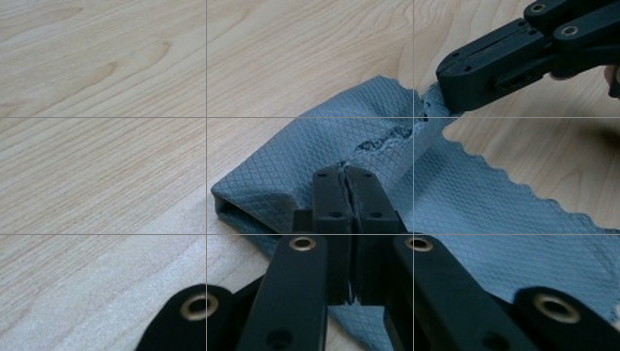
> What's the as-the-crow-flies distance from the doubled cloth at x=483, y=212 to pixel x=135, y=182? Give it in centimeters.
15.7 centimetres
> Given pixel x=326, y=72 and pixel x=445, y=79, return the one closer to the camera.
Pixel x=445, y=79
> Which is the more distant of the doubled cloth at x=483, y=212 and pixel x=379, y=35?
Pixel x=379, y=35
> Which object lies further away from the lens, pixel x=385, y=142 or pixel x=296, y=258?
Pixel x=385, y=142
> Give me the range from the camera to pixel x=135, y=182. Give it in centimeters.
13.6 centimetres
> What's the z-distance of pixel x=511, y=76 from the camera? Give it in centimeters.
12.7 centimetres
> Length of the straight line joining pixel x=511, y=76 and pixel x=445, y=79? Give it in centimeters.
2.5 centimetres
